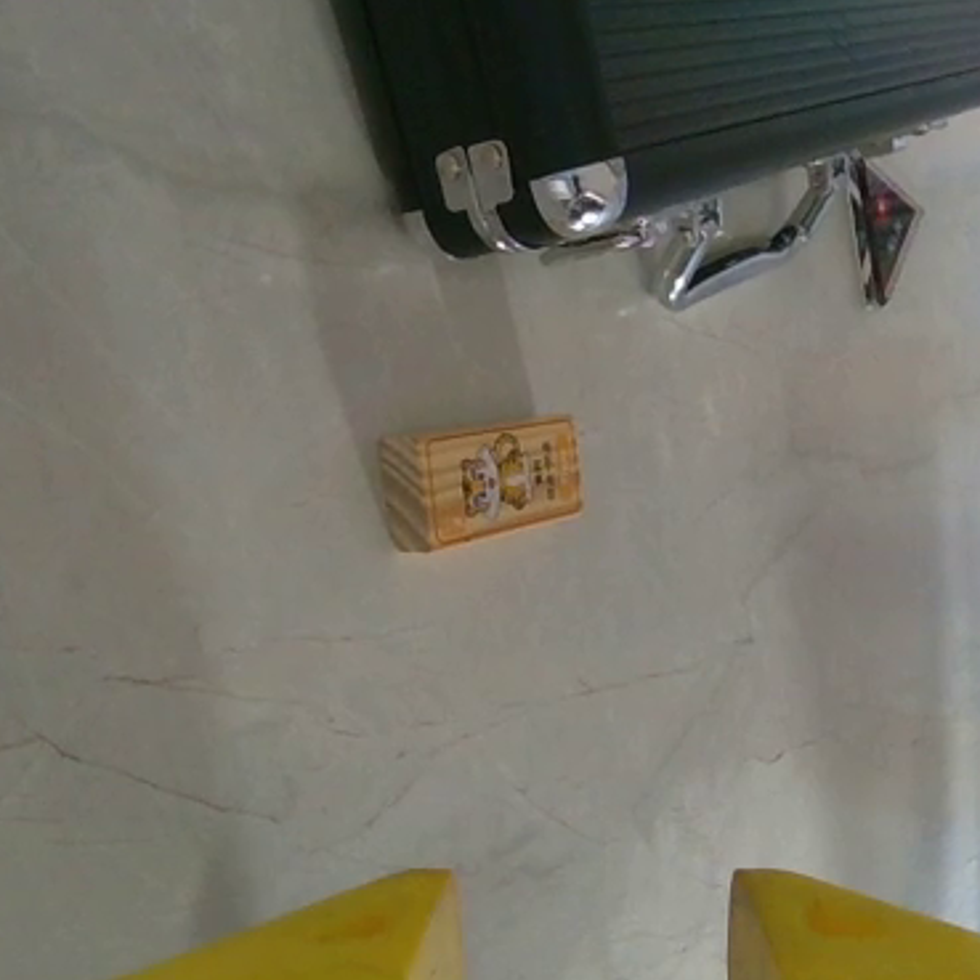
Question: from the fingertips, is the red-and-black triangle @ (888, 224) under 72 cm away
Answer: yes

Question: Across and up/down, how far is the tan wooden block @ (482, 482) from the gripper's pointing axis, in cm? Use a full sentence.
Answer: It's 2.7 cm to the left and 3.4 cm down in the gripper's frame.

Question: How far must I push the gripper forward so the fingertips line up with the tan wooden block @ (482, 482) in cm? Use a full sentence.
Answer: The remaining forward travel before the fingers are even with the tan wooden block @ (482, 482) is 18.0 cm.

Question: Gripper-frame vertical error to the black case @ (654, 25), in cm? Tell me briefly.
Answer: Go 7.2 cm up.

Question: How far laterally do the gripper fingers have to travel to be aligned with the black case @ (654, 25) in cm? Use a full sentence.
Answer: The side-to-side move that centers the gripper on the black case @ (654, 25) is 1.6 cm to the right.

